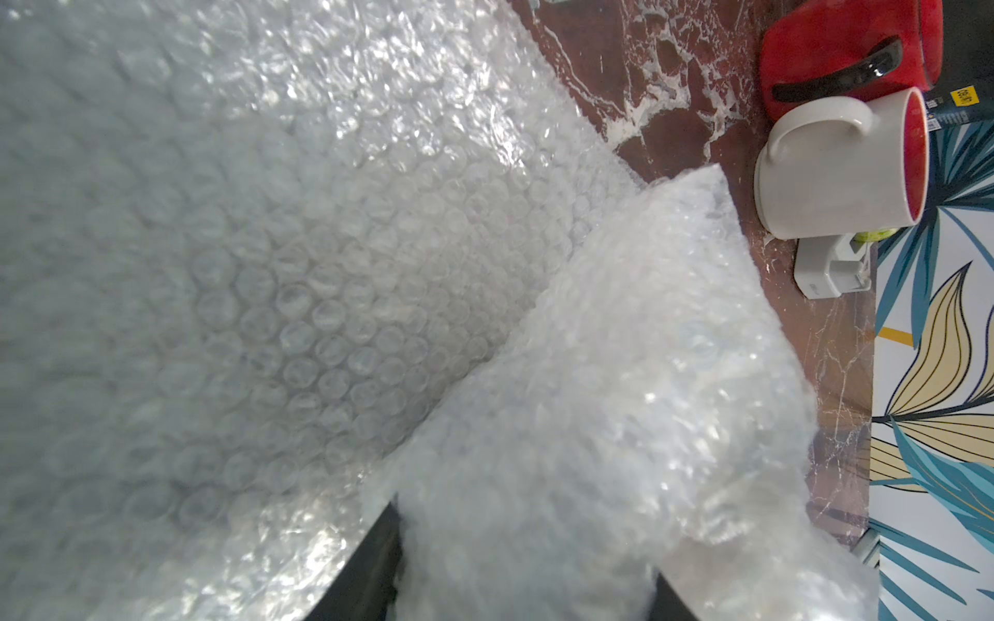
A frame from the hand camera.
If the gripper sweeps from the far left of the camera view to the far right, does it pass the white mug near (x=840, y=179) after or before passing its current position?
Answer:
after
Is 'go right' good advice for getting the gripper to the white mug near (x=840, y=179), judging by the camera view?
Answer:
yes
